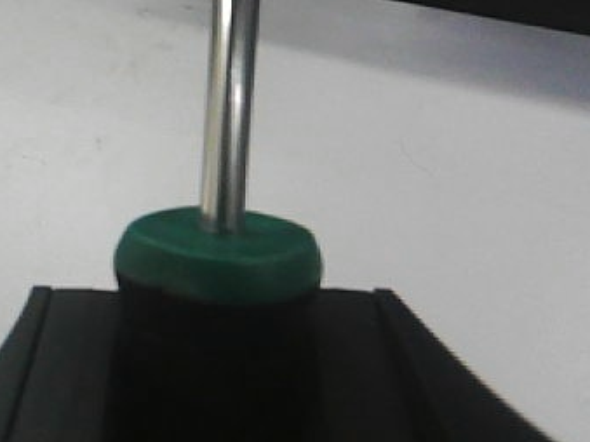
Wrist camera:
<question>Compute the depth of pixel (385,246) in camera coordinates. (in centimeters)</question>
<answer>It's about 51 cm away.</answer>
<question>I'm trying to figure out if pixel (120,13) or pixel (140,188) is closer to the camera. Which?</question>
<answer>Pixel (140,188) is nearer.</answer>
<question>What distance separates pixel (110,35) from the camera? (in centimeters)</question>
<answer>60 cm, roughly.</answer>
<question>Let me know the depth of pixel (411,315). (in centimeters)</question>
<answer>I'd say 11 cm.</answer>
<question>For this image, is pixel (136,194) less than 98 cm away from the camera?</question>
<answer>yes</answer>
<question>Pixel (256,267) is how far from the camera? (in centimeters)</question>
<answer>I'd estimate 11 cm.</answer>
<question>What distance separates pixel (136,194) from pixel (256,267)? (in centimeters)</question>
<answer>Best guess: 44 cm.</answer>
